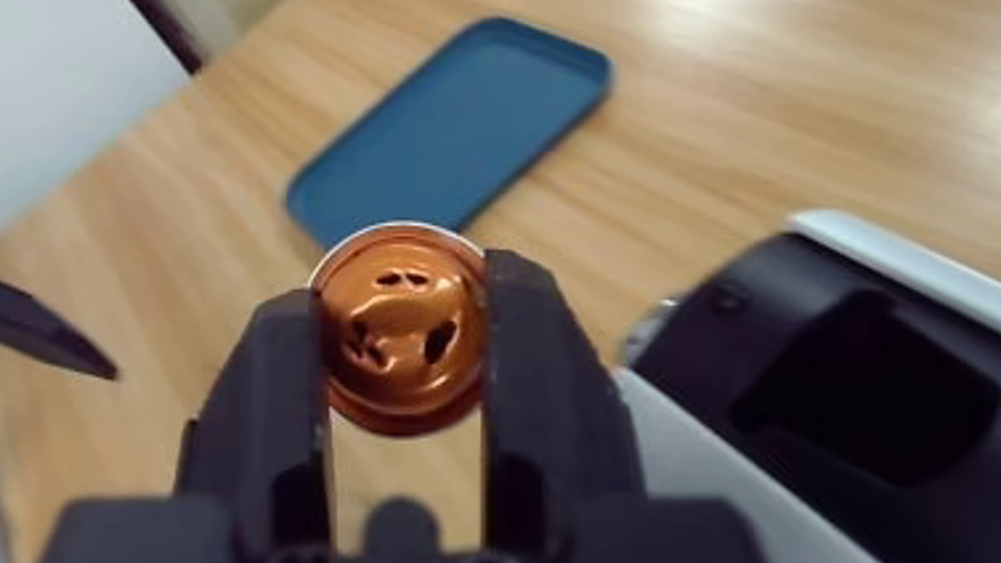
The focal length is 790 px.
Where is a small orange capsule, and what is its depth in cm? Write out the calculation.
Location: (404, 330)
Edge pixels: (399, 224), (399, 436)
Span in pixels = 436 - 224 = 212 px
Actual span ≈ 3.1 cm
Depth = focal length × actual span / span in pixels = 790 × 3.1 / 212 = 11.6 cm
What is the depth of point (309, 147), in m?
0.66
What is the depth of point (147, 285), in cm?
64.5
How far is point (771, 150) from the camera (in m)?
0.46
